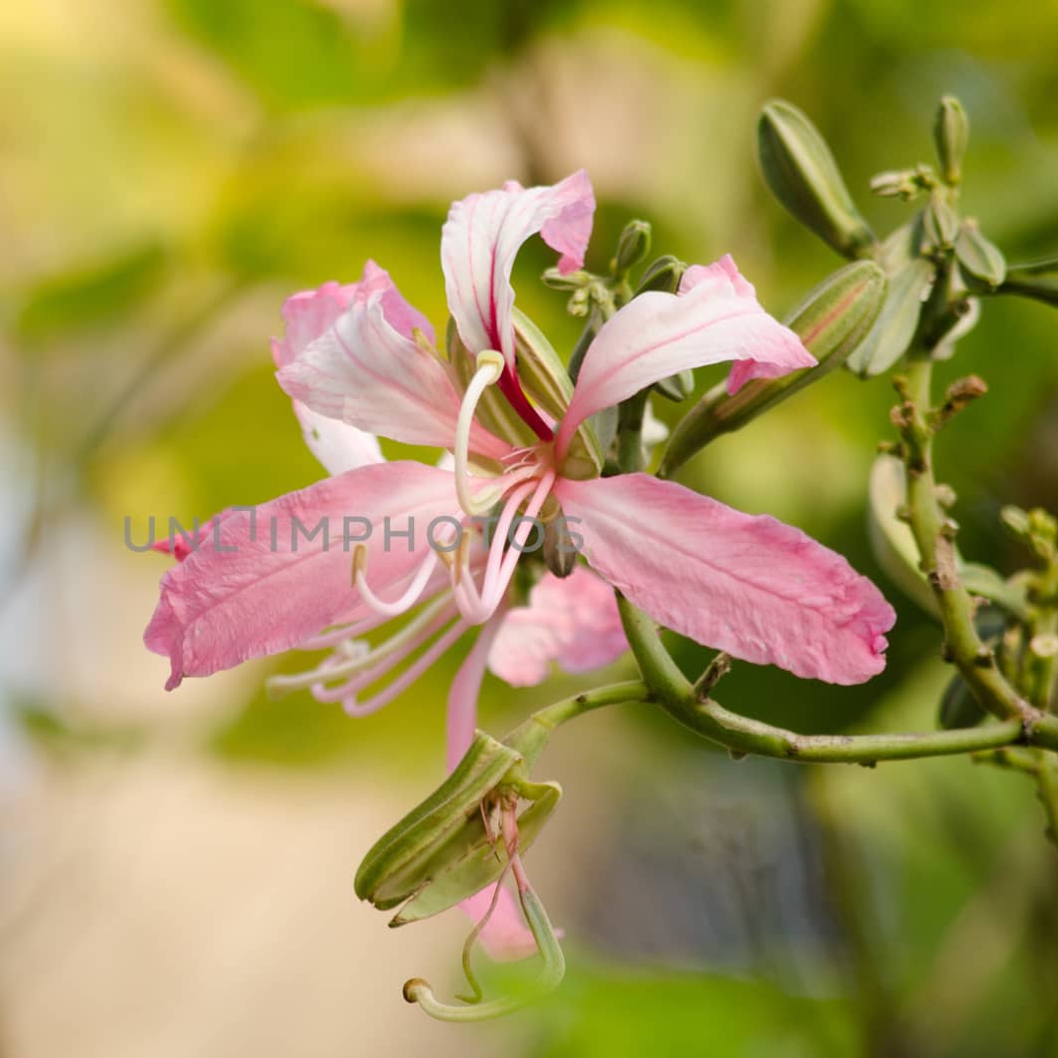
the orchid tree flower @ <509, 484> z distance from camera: 25.3 cm
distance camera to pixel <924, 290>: 26.2 cm
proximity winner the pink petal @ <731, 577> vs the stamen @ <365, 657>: The pink petal
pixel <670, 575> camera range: 23.1 cm
